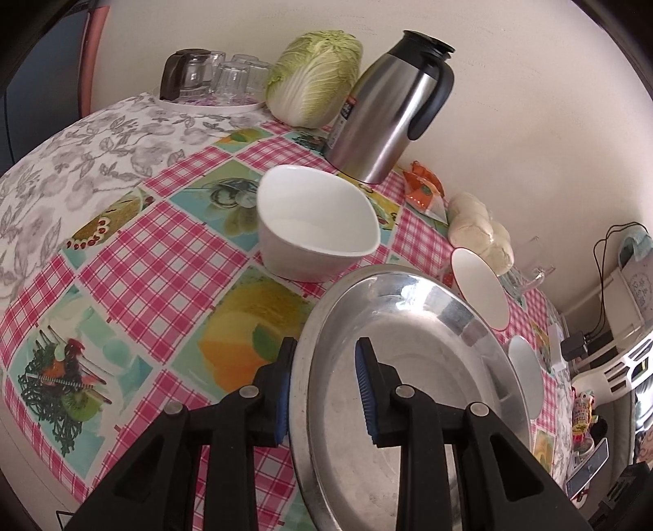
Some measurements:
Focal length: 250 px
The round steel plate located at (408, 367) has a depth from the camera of 17.8 cm.
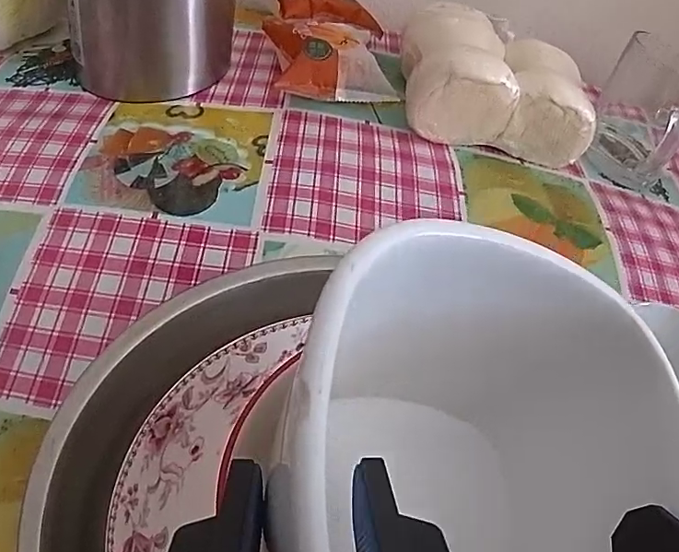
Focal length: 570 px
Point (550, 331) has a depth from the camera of 13.8 cm.
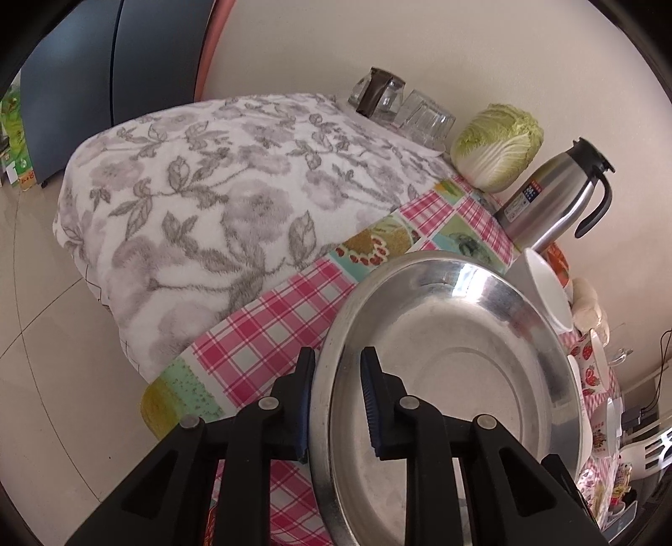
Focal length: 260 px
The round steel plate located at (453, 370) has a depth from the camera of 15.4 cm.
